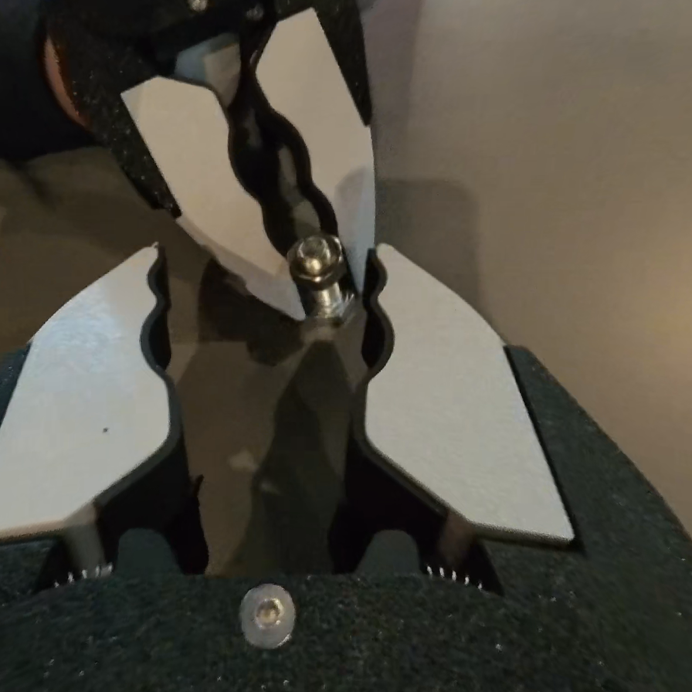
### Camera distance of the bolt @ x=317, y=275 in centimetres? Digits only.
14.0

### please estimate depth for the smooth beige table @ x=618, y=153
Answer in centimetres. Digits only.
18.6

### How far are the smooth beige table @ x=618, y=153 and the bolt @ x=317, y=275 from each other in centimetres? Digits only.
12.7

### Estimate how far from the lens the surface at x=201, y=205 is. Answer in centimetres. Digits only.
13.9

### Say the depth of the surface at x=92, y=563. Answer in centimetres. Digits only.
6.3

